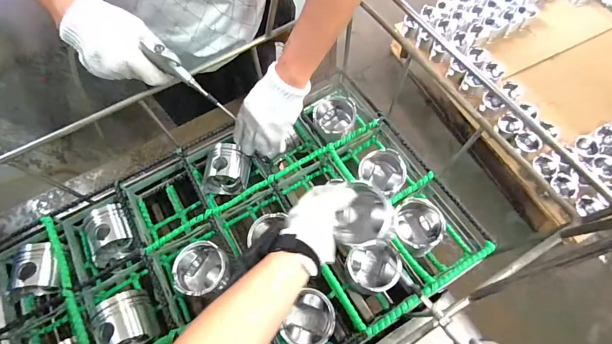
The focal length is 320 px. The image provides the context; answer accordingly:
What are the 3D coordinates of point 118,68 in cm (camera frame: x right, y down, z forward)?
(-26.2, -14.6, 44.5)

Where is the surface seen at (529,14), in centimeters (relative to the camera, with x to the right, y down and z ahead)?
(107.6, -75.8, 152.9)

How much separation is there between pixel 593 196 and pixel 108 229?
4.888ft

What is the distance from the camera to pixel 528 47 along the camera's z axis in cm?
146.7

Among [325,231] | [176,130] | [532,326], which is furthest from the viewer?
[532,326]

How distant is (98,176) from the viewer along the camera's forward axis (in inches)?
27.21

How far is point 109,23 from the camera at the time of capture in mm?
419

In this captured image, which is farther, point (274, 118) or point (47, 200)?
point (47, 200)

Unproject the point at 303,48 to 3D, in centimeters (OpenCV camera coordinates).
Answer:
(-0.4, -18.7, 48.1)

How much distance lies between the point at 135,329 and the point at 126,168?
340 millimetres

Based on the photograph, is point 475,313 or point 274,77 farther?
point 475,313

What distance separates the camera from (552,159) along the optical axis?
1.217 m

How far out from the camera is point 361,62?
1624 millimetres

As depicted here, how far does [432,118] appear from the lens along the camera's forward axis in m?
1.536

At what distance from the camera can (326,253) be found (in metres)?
0.437

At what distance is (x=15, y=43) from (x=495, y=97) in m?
1.623

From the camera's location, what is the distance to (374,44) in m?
1.574

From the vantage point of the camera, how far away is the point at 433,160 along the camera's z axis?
1.583 metres

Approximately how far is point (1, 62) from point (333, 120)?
2.918 feet

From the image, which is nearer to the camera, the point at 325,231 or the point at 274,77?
the point at 325,231

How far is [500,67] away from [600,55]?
1.833ft

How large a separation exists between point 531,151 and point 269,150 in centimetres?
115.5

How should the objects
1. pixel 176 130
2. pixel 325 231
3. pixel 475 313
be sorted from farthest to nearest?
pixel 475 313
pixel 176 130
pixel 325 231
